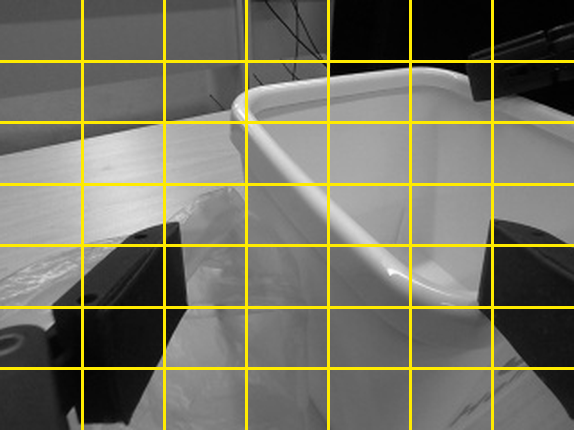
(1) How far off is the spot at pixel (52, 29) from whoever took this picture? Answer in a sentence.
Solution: The spot at pixel (52, 29) is at a depth of 1.356 meters.
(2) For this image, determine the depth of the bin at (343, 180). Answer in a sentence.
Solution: In this image, the depth of the bin at (343, 180) is roughly 0.256 meters.
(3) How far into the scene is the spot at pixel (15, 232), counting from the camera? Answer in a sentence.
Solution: The distance between the lens and the spot at pixel (15, 232) is 0.343 meters.
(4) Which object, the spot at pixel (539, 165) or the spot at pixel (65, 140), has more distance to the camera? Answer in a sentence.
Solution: Looking at the spot at pixel (539, 165) and the spot at pixel (65, 140), the one further back is the spot at pixel (65, 140).
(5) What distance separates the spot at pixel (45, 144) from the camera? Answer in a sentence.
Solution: The distance from the camera to the spot at pixel (45, 144) is 1.818 meters.
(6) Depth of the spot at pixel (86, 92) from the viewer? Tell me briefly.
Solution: The depth of the spot at pixel (86, 92) is 2.286 meters.
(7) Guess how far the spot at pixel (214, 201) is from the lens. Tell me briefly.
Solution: The spot at pixel (214, 201) sits 0.129 meters from the camera.
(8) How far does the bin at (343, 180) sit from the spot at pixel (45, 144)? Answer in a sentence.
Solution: The actual distance between the spot at pixel (45, 144) and the bin at (343, 180) is close to 1.958 meters.
